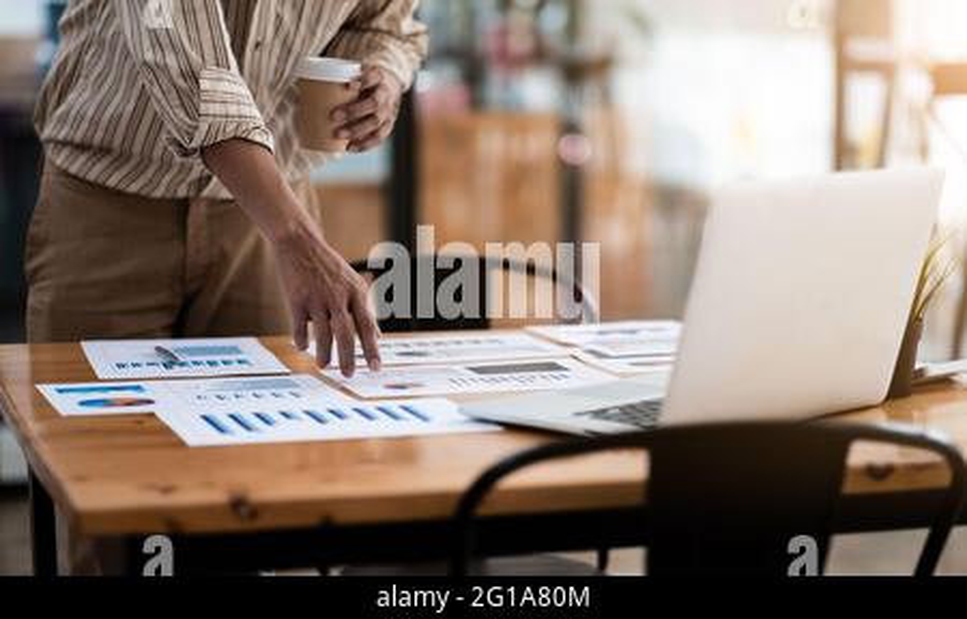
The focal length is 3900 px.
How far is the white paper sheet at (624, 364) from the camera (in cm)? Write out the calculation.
Opposite edges: (575, 356), (673, 361)
Real size ≈ 11.6 cm
Apparent size = √((673 - 575)² + (361 - 356)²) = 98 px
Distance = focal length × real size / apparent size = 3900 × 11.6 / 98 = 461.6 cm
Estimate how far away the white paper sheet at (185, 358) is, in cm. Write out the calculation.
Opposite edges: (87, 361), (275, 356)
Real size ≈ 22.0 cm
Apparent size = √((275 - 87)² + (361 - 356)²) = 188 px
Distance = focal length × real size / apparent size = 3900 × 22.0 / 188 = 456.4 cm
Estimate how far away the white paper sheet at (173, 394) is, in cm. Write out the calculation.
Opposite edges: (45, 400), (335, 388)
Real size ≈ 32.3 cm
Apparent size = √((335 - 45)² + (400 - 388)²) = 290 px
Distance = focal length × real size / apparent size = 3900 × 32.3 / 290 = 434.4 cm
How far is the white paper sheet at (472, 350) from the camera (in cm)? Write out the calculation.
Opposite edges: (380, 354), (563, 347)
Real size ≈ 22.1 cm
Apparent size = √((563 - 380)² + (354 - 347)²) = 183 px
Distance = focal length × real size / apparent size = 3900 × 22.1 / 183 = 471.0 cm
